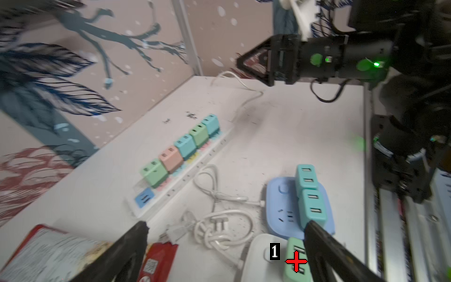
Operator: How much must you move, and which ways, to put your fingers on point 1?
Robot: 82 mm to the right; 108 mm down; 38 mm forward
